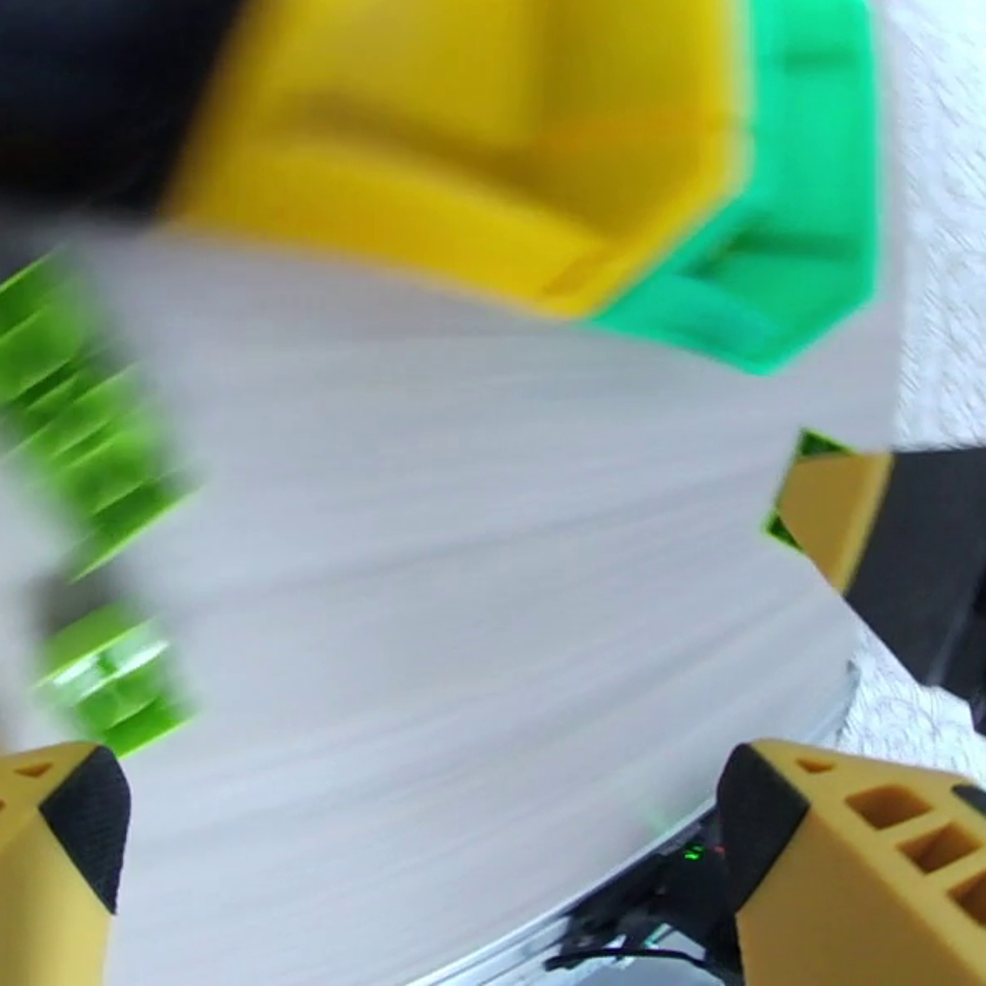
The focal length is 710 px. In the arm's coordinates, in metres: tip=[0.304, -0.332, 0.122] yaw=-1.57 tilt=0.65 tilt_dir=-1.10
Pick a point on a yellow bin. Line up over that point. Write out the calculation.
Yellow bin: pixel (479, 127)
Spot straight below the gripper: (176, 576)
Error right in the picture ≈ 0.093 m
Error up in the picture ≈ 0.128 m
Picture right, in the arm's axes = (cos(yaw), sin(yaw)) = (cos(-1.57), sin(-1.57)) = (0.001, -1.000)
Picture up, in the arm's axes = (-sin(yaw), cos(yaw)) = (1.000, 0.001)
Move = error right × picture right + error up × picture up = 0.093 × (0.001, -1.000) + 0.128 × (1.000, 0.001) = (0.128, -0.093) m
Goal = tip + move = (0.304, -0.332) + (0.128, -0.093) = (0.432, -0.425) m
Distance to move = √(0.128² + (-0.093)²) = 0.158 m
Lined up already (within 0.02 m)? 0.158 ≥ 0.02, so no
